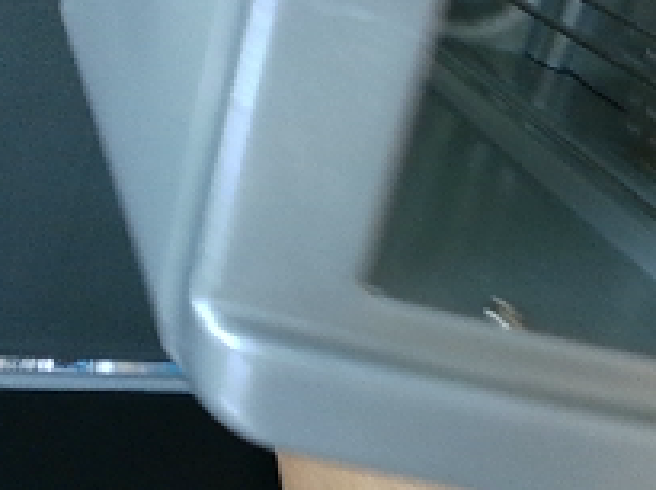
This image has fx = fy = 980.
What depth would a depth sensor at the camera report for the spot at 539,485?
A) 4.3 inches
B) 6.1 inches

B)

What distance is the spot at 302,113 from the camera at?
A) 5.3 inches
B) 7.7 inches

A)

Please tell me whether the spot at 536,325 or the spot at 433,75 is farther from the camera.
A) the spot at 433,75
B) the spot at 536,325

A)

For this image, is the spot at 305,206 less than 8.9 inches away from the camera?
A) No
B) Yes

B)

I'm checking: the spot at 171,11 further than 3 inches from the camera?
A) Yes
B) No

A)

